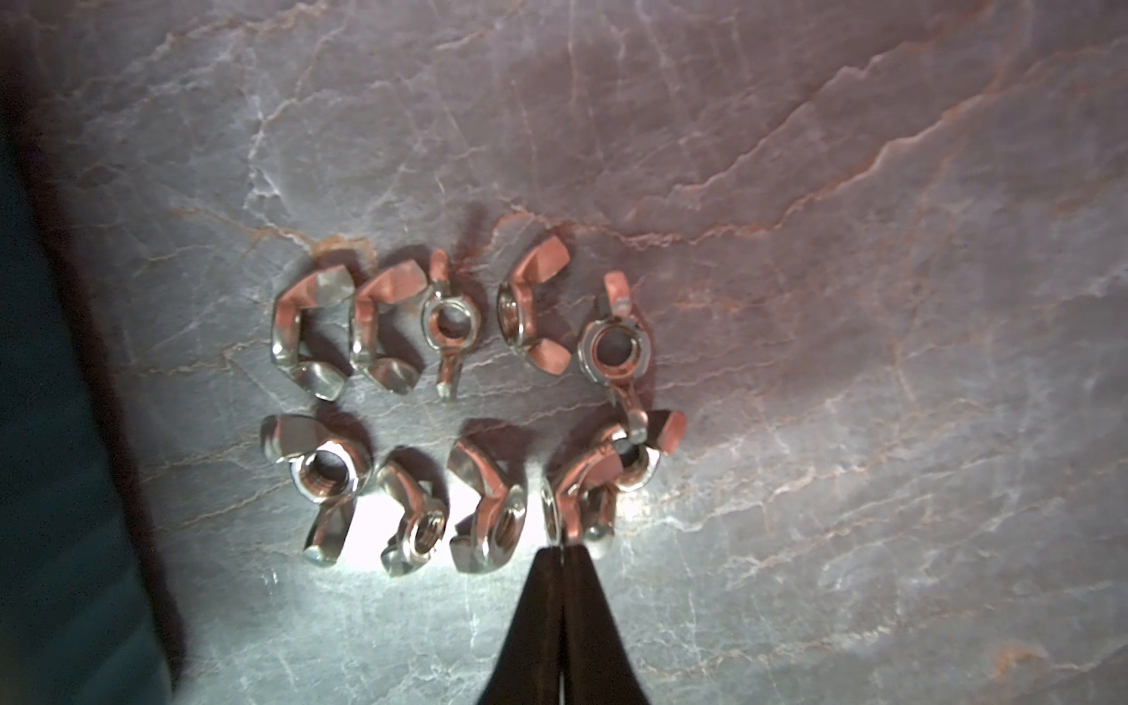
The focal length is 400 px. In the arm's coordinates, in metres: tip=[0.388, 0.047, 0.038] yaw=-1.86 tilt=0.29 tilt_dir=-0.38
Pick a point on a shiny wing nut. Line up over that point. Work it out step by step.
Shiny wing nut: pixel (479, 549)
Where the gripper would land: (558, 533)
Offset right in the image ≈ -0.020 m
Offset up in the image ≈ -0.002 m
Image right, in the arm's axes = (cos(yaw), sin(yaw)) = (cos(-1.86), sin(-1.86)) = (-0.285, -0.958)
Image up, in the arm's axes = (-sin(yaw), cos(yaw)) = (0.958, -0.285)
Move = offset right × image right + offset up × image up = -0.020 × (-0.285, -0.958) + (-0.002) × (0.958, -0.285) = (0.004, 0.020) m
Target = tip + move = (0.388, 0.047) + (0.004, 0.020) = (0.392, 0.067) m
Length of the move = √(0.004² + 0.020²) = 0.02040 m
Lined up already (within 0.02 m)? 0.02040 ≥ 0.02, so no
